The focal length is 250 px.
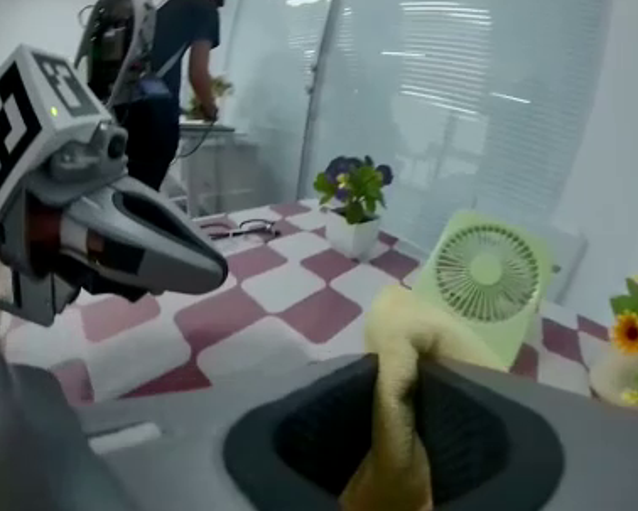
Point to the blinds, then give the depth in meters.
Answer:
(449, 21), 0.537 meters

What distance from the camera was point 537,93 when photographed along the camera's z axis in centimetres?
42.8

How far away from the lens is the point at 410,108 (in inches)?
28.71

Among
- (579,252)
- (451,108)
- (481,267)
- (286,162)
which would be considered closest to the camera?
(481,267)

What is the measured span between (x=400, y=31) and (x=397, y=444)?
106.3 cm

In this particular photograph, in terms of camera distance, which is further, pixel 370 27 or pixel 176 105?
pixel 176 105

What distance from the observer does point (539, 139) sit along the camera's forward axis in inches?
18.25

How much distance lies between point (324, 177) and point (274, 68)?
125.4 cm

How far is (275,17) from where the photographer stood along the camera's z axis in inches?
44.69

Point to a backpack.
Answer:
[115, 41]

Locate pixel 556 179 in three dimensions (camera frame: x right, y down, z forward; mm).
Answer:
(610, -196, 458)

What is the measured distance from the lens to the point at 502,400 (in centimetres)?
5.6

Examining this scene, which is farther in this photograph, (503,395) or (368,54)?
(368,54)

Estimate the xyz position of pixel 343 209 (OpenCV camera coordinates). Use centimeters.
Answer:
(3.7, -7.2, 40.1)

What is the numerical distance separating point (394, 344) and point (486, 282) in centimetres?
18.1

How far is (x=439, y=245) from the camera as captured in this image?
0.874 ft

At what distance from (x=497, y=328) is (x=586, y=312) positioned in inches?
24.32

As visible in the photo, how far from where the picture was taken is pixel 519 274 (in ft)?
0.679

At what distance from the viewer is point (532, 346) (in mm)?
233
